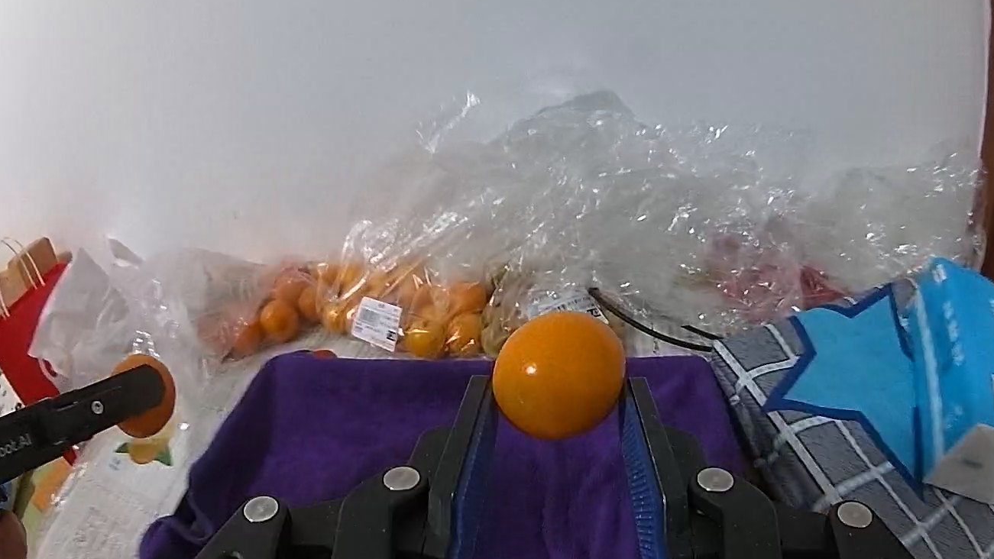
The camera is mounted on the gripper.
How wide should I open the fingers to get around the smooth orange fruit seen at column 559, row 373, in centimeters? Answer in JSON.
Answer: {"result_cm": 3.1}
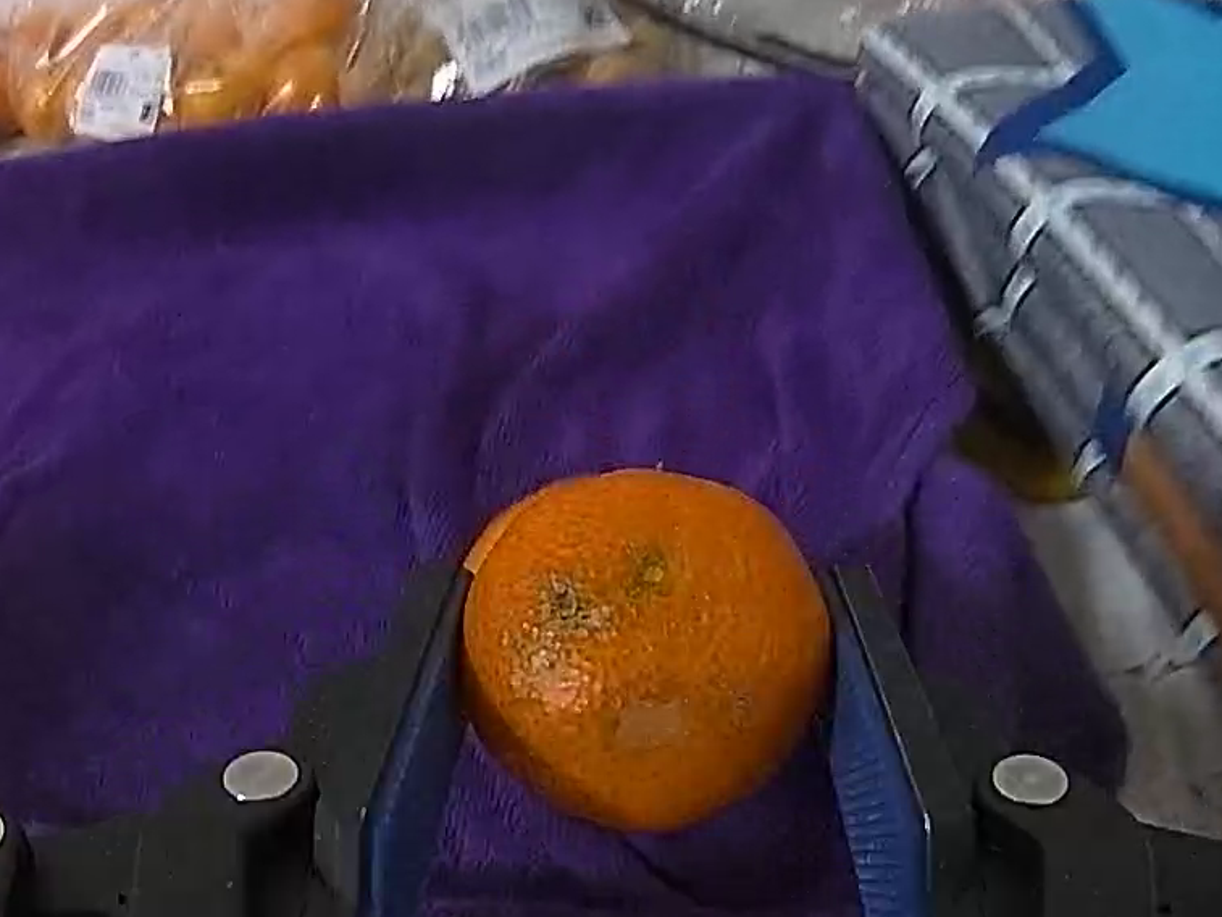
How wide should I open the fingers to get around the large orange seen at column 648, row 633, in centimeters? Answer in JSON.
Answer: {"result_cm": 3.9}
